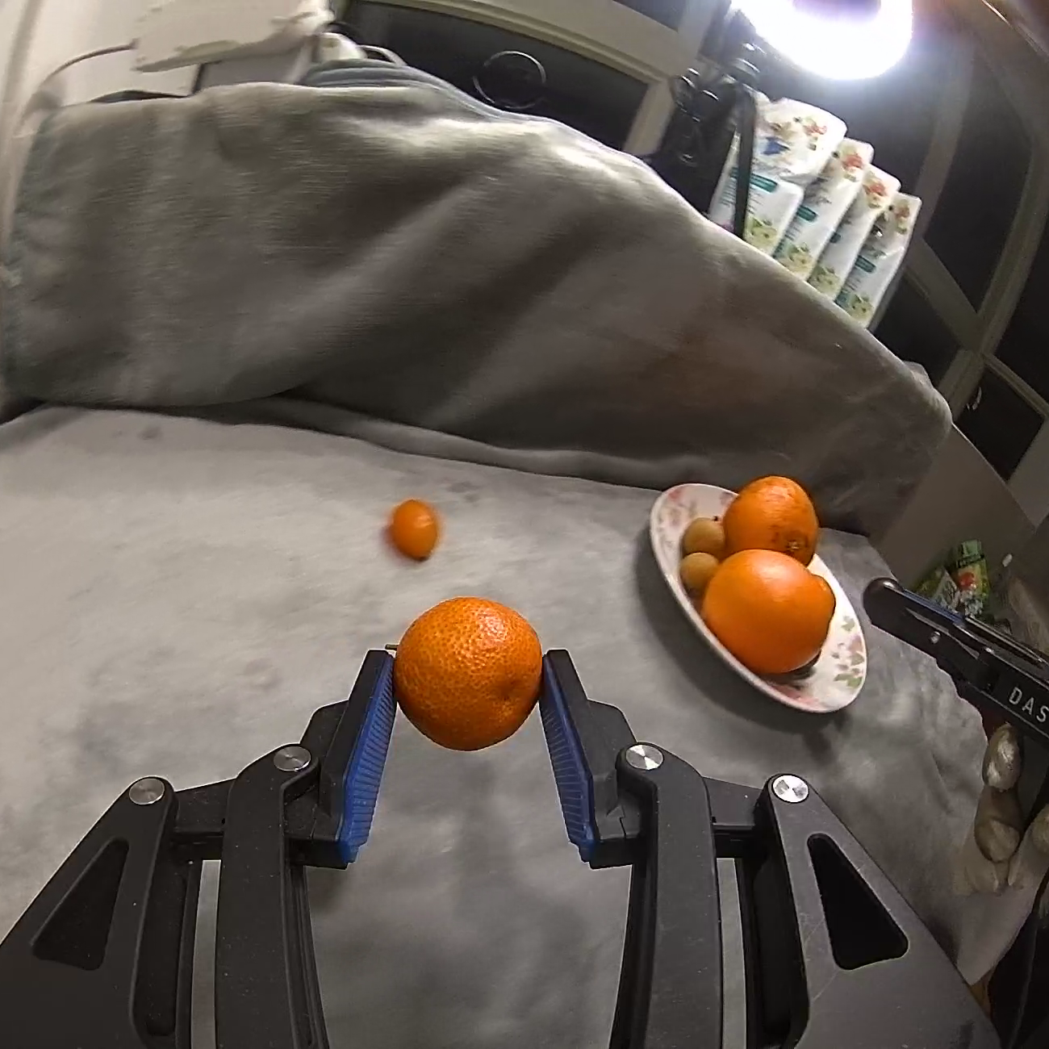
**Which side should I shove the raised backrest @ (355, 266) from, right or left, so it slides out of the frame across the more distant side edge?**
left

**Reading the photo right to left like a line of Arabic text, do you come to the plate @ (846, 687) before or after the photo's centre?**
before

